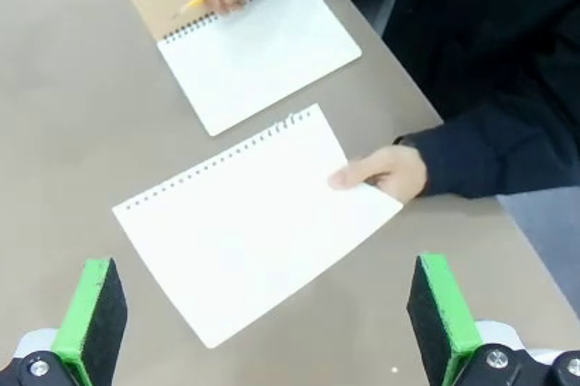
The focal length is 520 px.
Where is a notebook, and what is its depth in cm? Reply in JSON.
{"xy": [231, 235], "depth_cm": 53.8}
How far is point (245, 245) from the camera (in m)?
0.536
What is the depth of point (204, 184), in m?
0.553
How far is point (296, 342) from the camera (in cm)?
50.7
